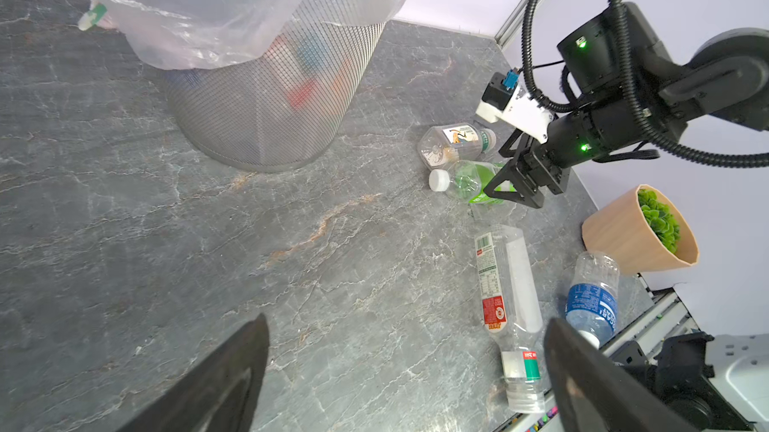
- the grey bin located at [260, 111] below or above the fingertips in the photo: above
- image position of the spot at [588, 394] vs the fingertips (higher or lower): lower
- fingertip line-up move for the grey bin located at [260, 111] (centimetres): left: 13, then up: 1
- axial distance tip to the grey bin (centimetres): 21
